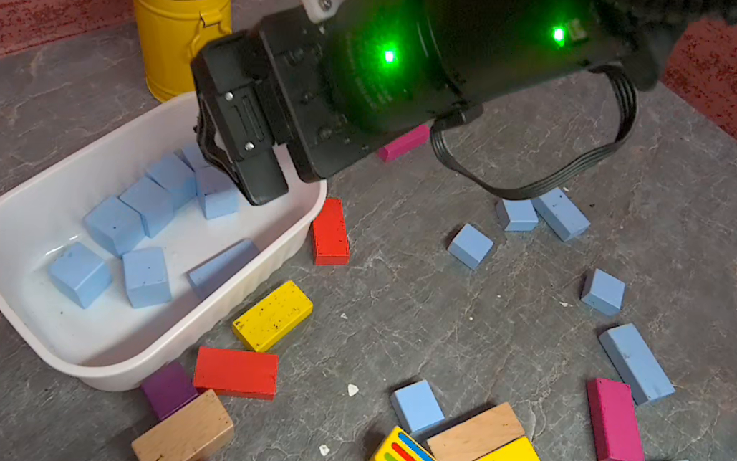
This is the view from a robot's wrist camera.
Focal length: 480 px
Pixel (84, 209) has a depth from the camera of 38 cm.
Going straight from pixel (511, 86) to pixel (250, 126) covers 11 cm.
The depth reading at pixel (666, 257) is 52 cm.
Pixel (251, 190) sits 22 cm from the camera.
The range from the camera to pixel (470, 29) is 16 cm.
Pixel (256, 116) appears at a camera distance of 21 cm.
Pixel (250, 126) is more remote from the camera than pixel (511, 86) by 5 cm.
